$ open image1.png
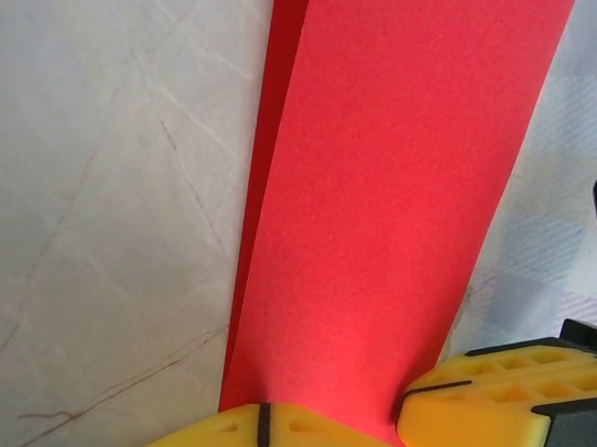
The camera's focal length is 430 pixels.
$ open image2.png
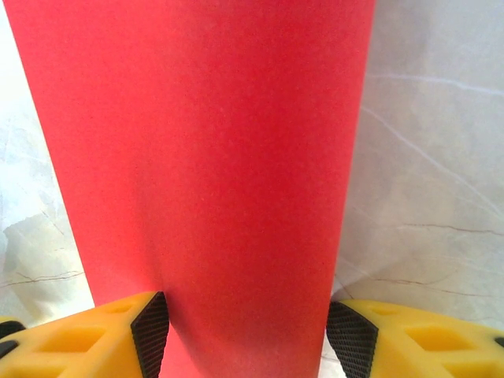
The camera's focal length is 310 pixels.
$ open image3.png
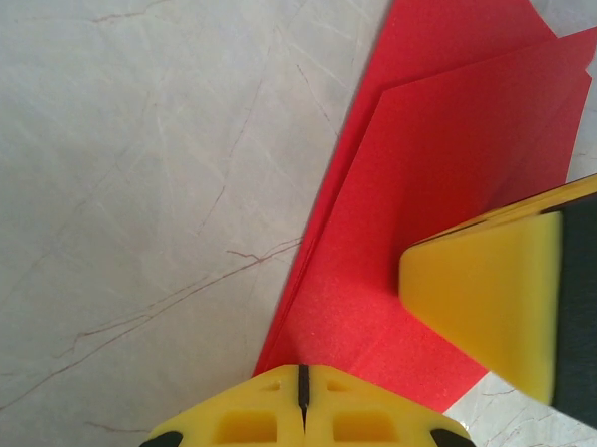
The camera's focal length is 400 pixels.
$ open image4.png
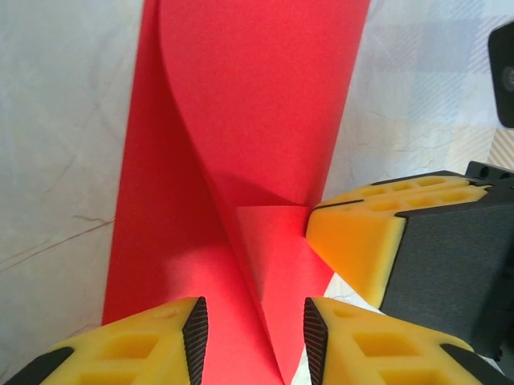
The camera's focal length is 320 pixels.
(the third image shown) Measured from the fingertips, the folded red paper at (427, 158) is 2.7 in away.
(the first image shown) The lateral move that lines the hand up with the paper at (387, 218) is 1.1 in right.
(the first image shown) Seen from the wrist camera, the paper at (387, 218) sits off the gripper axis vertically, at 1.6 in up.
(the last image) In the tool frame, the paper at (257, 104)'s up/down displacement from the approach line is 2.1 in up.
